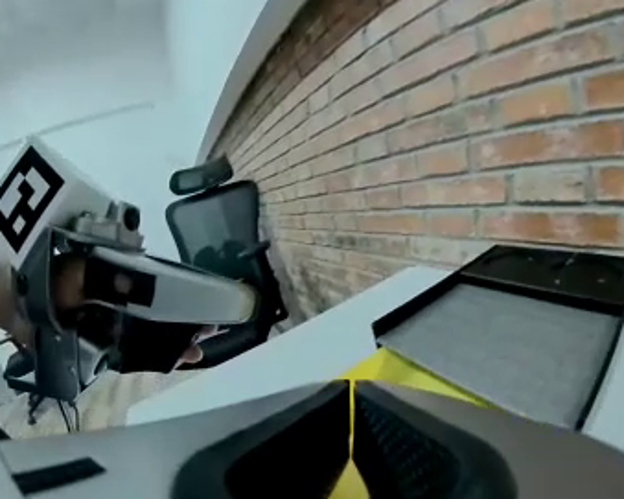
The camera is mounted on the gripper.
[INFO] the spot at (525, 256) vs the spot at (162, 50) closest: The spot at (525, 256).
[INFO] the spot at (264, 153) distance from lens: 118.5cm.
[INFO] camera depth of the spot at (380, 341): 26.8cm.
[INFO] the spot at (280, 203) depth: 118.6cm.
